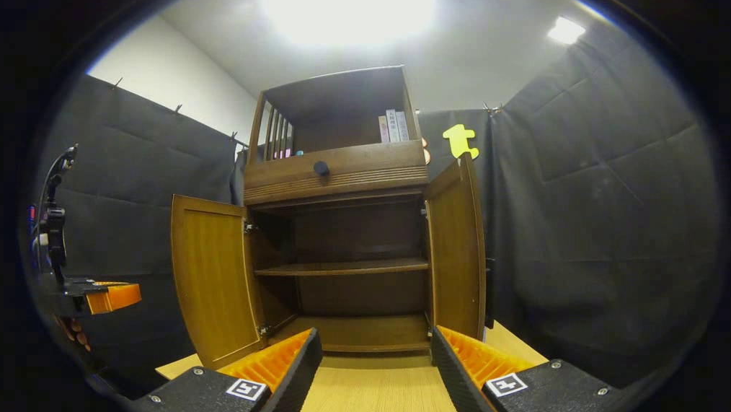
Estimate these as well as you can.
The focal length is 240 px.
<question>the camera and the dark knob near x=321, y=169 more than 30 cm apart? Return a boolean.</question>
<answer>true</answer>
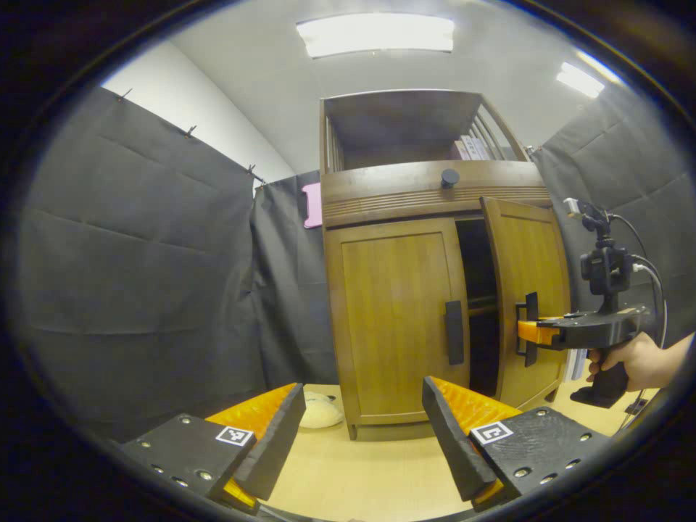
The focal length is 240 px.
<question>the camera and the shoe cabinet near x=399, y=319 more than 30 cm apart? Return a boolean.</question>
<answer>true</answer>
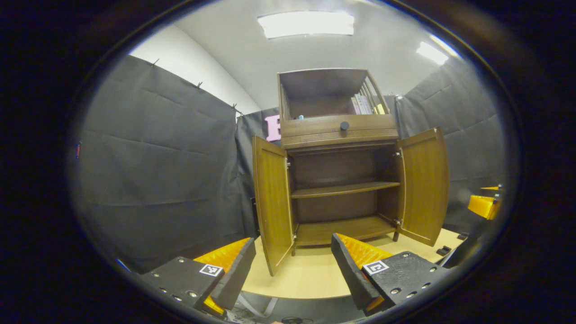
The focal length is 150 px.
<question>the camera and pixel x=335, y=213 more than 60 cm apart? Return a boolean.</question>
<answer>true</answer>
